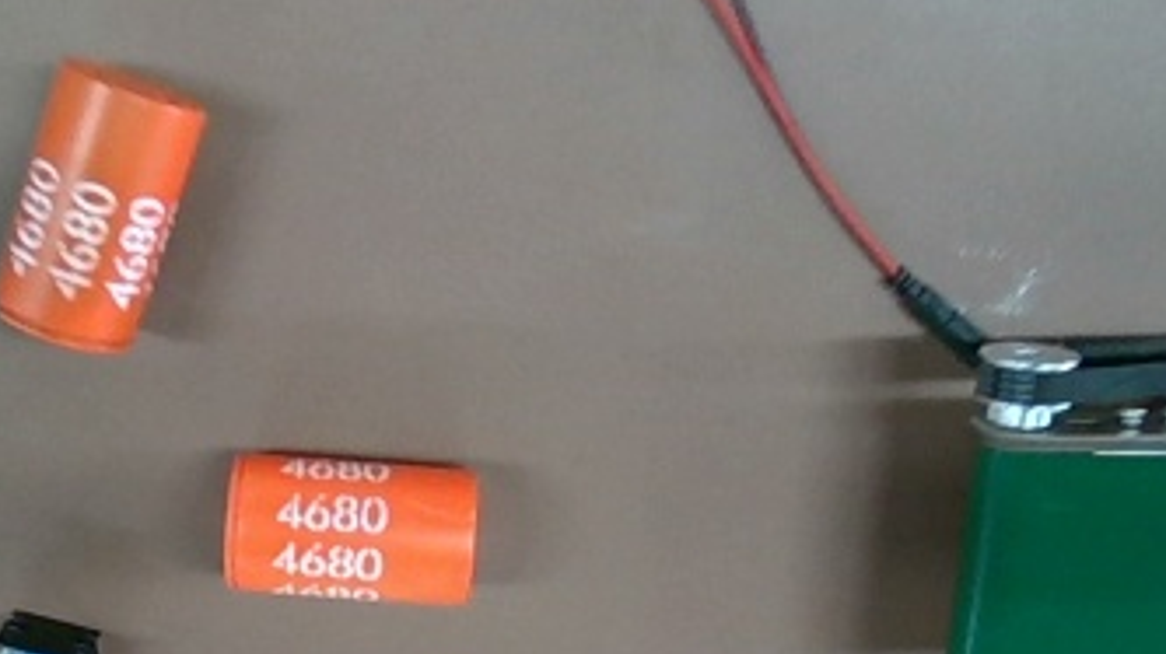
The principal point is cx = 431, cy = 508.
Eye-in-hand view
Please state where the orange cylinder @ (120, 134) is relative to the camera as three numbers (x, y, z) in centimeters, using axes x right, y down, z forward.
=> -9.0, -10.9, 39.4
